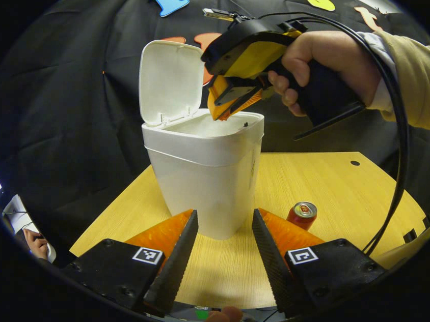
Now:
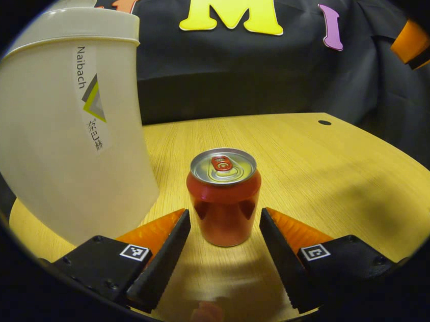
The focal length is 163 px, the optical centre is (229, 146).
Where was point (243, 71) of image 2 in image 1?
[303, 121]
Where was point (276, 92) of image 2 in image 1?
[324, 136]
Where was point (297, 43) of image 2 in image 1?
hidden
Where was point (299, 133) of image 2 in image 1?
[333, 172]
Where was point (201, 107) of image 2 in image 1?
[269, 144]
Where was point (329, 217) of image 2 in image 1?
[334, 225]
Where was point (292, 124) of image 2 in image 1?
[330, 163]
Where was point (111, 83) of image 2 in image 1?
[255, 158]
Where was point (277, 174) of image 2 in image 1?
[314, 199]
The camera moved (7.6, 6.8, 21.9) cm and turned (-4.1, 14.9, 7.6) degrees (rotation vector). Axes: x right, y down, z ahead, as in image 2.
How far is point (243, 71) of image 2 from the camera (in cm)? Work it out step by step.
In image 1: (303, 121)
Lens distortion: too large to triangulate
Estimated depth ~ 46.0 cm
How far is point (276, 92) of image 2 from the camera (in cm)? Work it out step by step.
In image 1: (324, 136)
Lens distortion: too large to triangulate
Estimated depth ~ 53.2 cm
